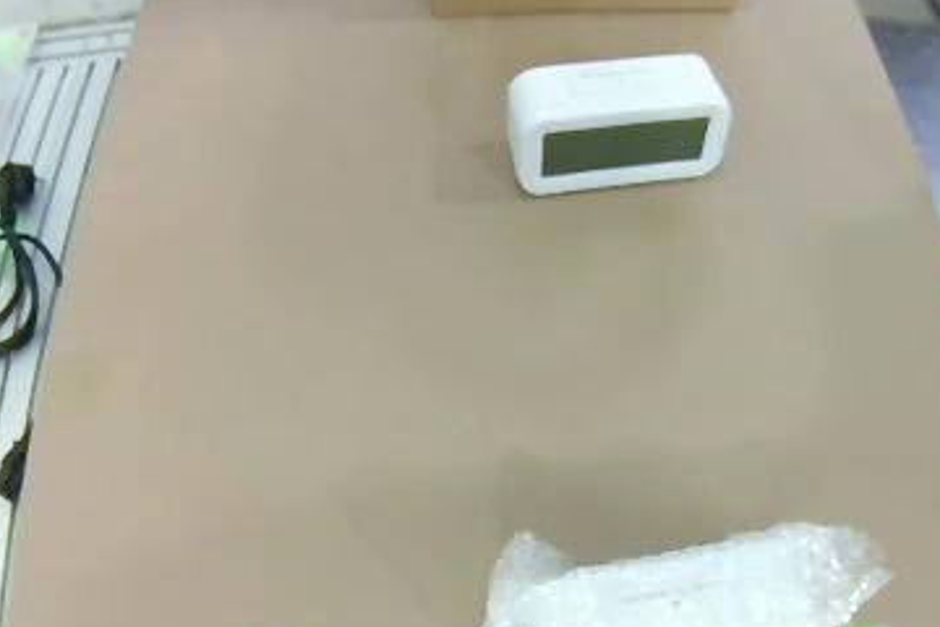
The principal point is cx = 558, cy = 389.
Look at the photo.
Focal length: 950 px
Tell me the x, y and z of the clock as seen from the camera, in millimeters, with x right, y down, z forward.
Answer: (51, -165, 569)
